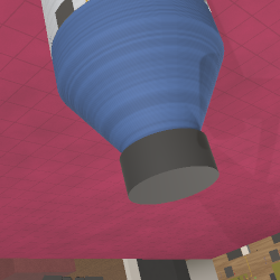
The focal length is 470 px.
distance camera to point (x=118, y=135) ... 6.0 inches
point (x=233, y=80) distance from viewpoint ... 15.4 inches
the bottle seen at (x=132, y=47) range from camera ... 5.6 inches
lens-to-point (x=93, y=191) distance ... 21.6 inches
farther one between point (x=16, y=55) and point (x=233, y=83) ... point (x=233, y=83)
